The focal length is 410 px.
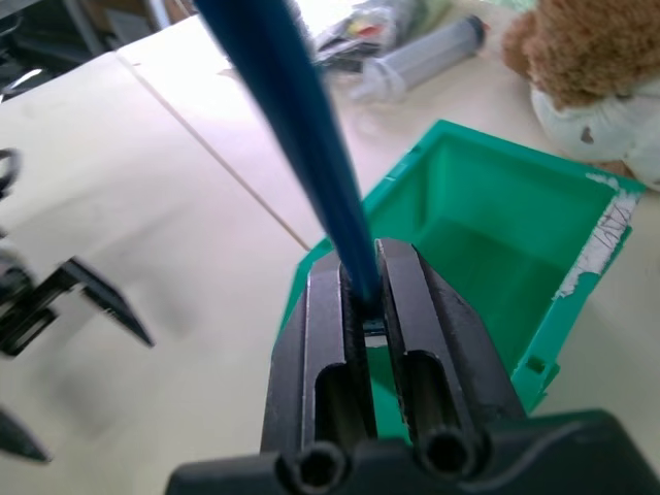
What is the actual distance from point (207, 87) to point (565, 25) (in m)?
0.399

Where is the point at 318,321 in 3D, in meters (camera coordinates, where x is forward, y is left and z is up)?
(0.068, 0.001, -0.012)

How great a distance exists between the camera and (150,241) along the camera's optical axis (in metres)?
0.341

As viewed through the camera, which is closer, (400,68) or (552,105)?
(552,105)

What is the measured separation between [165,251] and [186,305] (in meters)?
0.063

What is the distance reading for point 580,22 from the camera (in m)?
0.236

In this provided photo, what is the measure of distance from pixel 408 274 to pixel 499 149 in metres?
0.193

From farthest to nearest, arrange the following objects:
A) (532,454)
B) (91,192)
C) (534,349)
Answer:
(91,192) → (534,349) → (532,454)

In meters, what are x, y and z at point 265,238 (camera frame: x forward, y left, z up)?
(0.342, 0.049, 0.007)

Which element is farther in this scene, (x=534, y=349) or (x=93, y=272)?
(x=93, y=272)

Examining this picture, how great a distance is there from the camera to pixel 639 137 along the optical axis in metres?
0.252

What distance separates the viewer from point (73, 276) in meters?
0.271

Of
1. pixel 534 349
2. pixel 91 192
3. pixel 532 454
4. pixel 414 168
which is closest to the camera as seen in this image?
pixel 532 454

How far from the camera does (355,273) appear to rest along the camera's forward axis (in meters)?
0.066

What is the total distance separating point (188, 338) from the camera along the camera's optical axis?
0.903 ft

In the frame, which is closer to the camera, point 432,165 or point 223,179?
point 432,165

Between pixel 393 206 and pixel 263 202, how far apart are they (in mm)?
159

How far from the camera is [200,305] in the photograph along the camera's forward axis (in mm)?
295

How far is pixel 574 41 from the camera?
0.242m

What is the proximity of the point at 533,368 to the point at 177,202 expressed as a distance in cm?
32.0

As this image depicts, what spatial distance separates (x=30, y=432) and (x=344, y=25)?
17.05 inches

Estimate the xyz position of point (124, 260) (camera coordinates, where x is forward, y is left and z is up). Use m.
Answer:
(0.322, 0.159, -0.011)

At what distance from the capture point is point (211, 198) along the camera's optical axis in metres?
0.377
